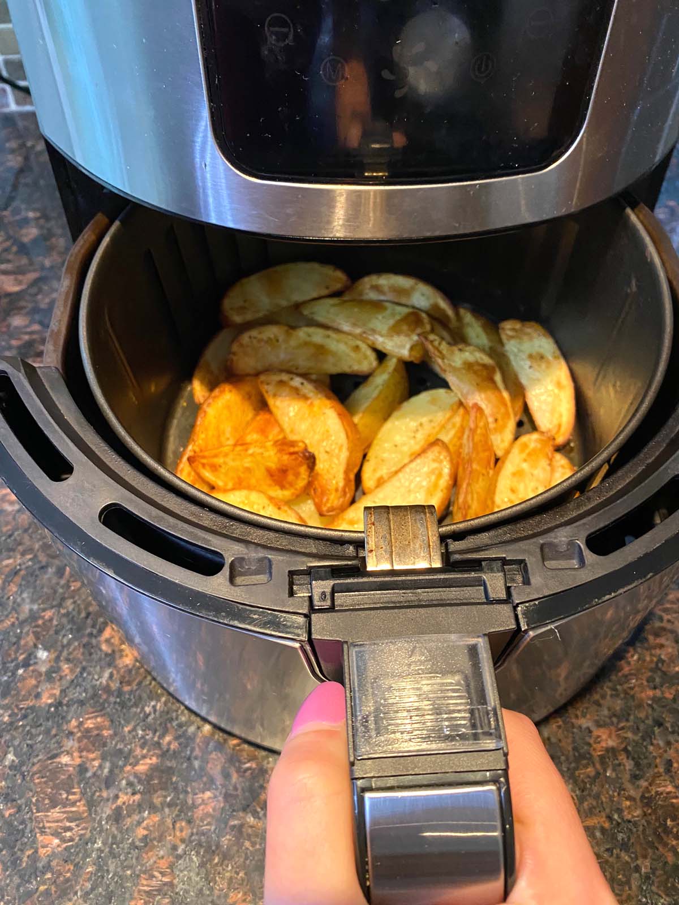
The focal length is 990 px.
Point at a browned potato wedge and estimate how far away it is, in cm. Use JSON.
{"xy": [301, 351], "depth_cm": 43.9}
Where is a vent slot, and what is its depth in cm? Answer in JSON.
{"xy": [161, 541], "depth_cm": 30.6}
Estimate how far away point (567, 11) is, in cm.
26.8
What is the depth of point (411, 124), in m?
0.279
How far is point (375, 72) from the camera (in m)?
0.270
